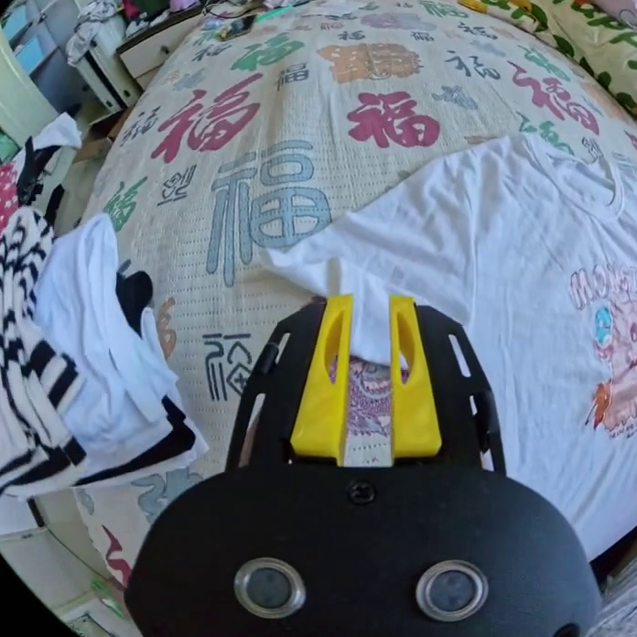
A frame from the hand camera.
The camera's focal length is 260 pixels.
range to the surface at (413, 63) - 25.9 cm
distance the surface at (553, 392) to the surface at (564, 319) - 7.3 cm
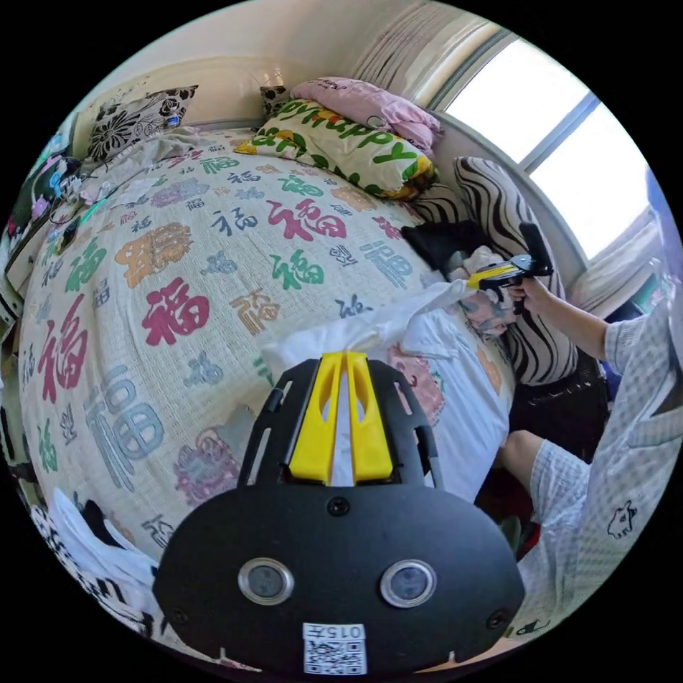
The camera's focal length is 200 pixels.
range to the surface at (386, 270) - 46.6 cm
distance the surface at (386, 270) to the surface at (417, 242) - 23.0 cm
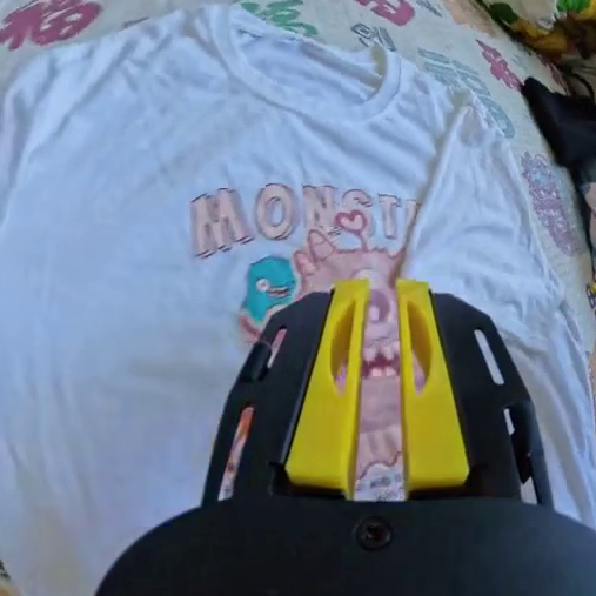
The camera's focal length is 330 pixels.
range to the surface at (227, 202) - 20.4 cm
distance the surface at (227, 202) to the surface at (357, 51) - 22.4 cm
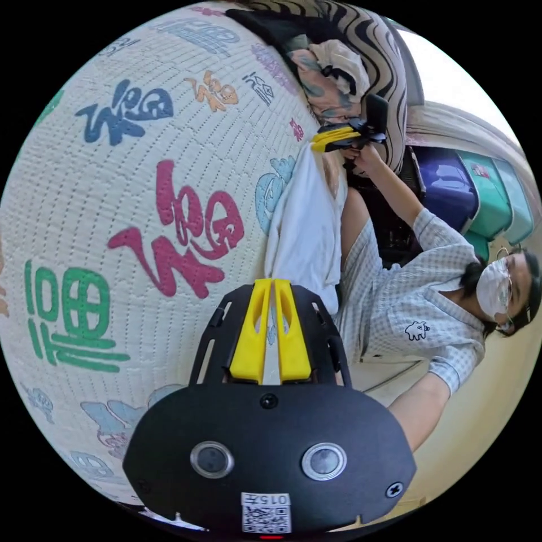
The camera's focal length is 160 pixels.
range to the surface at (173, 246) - 10.7 cm
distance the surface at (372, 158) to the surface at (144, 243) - 50.6 cm
